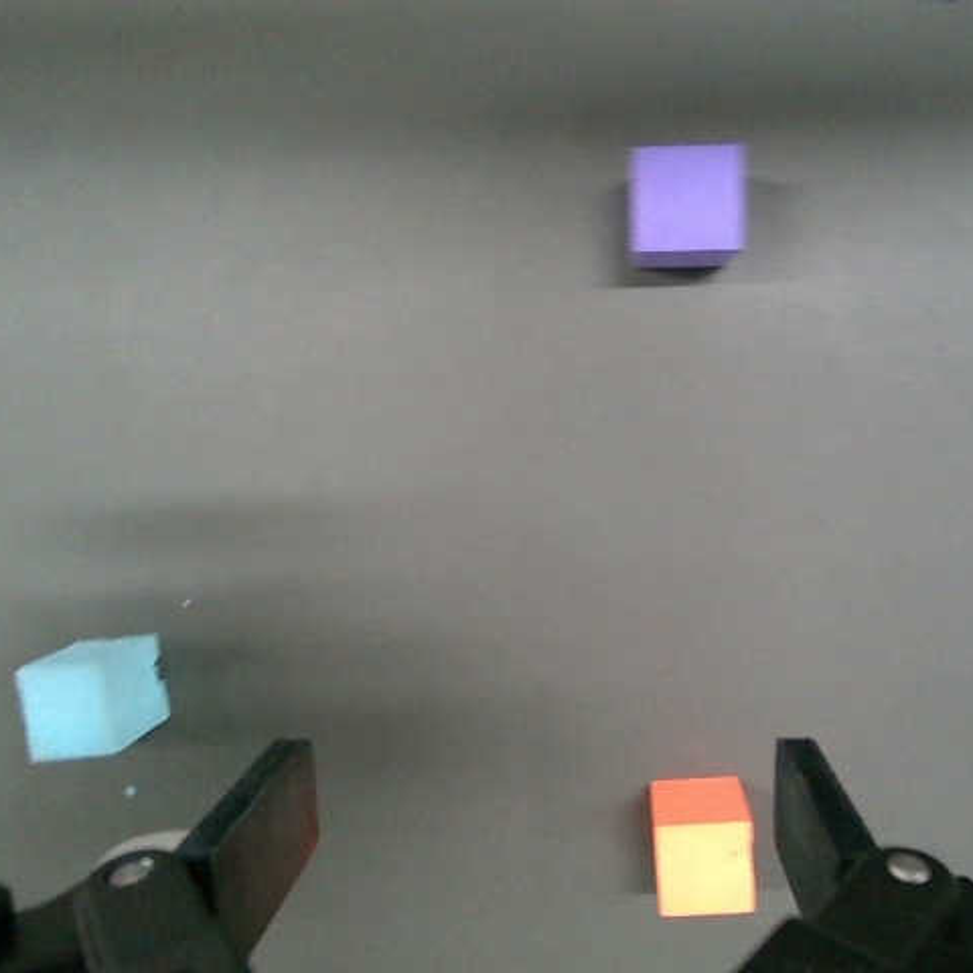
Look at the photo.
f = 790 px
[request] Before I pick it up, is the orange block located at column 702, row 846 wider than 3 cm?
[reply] yes
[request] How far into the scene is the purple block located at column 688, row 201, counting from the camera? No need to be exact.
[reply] 46 cm
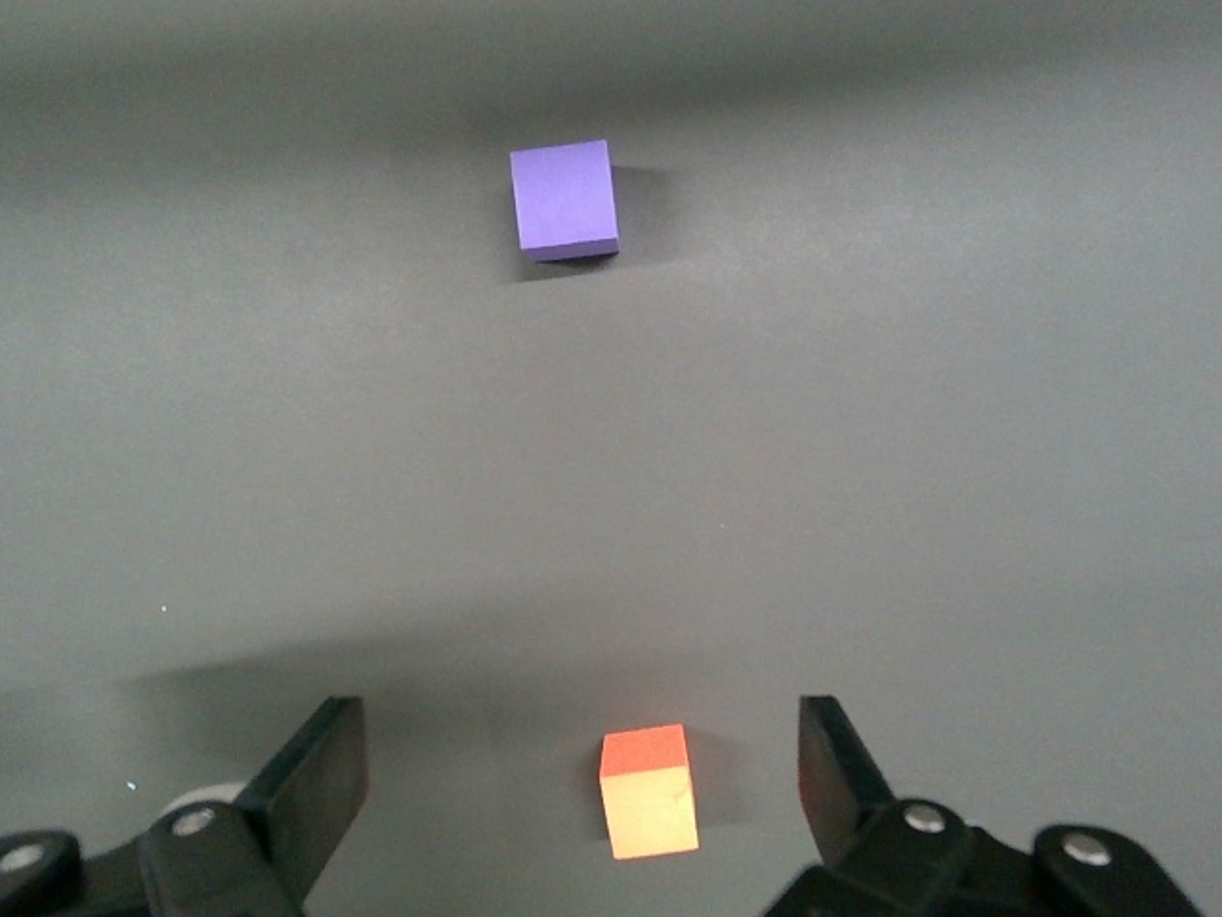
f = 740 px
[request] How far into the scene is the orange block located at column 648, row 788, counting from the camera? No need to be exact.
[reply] 51 cm
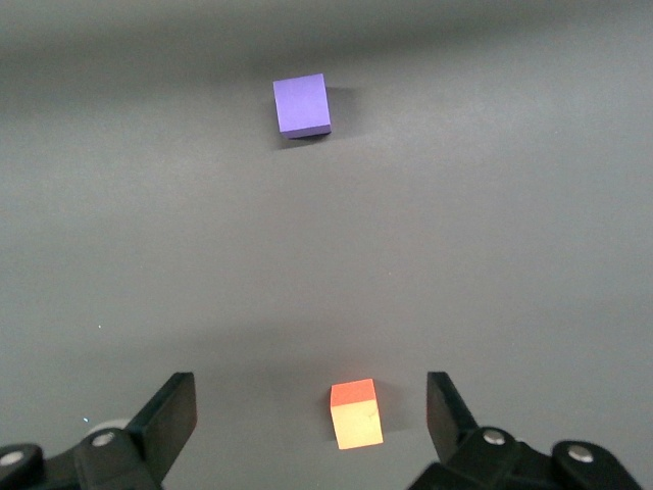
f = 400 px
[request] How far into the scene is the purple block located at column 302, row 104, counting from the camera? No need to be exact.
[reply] 47 cm
